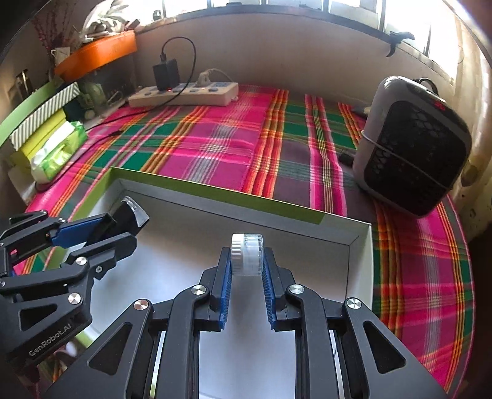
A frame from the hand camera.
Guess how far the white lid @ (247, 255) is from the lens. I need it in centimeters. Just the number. 10.4
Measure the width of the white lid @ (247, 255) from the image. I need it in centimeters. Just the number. 1.9
